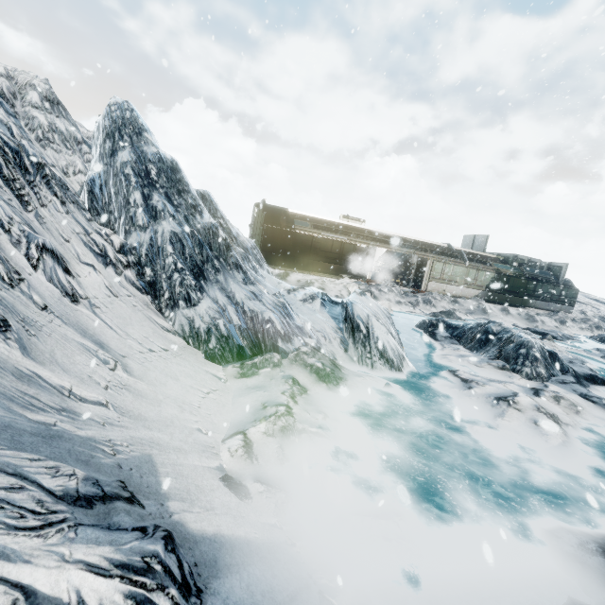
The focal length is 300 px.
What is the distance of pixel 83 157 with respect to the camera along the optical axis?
27.5ft

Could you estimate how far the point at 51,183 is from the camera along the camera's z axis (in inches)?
202

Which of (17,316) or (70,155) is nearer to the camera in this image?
(17,316)

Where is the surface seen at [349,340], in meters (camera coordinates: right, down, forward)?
(1.17, 0.95, 7.54)

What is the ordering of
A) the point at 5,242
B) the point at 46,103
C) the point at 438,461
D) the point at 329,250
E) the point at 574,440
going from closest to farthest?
the point at 5,242 → the point at 438,461 → the point at 574,440 → the point at 46,103 → the point at 329,250

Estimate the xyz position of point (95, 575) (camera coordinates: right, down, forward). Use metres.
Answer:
(-0.99, 1.30, 1.44)

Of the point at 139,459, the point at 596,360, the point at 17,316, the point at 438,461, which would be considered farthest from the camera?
the point at 596,360

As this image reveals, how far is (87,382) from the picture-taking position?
3137 millimetres

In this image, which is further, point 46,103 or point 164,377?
point 46,103

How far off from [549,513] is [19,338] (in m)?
6.12

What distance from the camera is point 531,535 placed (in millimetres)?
3195

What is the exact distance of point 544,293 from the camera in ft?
96.5

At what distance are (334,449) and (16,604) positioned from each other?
320 centimetres

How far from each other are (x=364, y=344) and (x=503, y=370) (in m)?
4.49

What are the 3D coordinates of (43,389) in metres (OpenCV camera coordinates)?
(-2.27, 0.76, 2.64)

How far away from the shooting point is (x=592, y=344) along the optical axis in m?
21.1

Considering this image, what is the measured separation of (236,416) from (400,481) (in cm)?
222

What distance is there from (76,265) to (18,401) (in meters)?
2.96

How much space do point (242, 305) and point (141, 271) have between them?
7.00 ft

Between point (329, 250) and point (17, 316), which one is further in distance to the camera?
point (329, 250)

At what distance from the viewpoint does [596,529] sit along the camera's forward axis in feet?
11.3

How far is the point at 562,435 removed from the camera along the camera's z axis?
5270 millimetres

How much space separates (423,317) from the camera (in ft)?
59.1
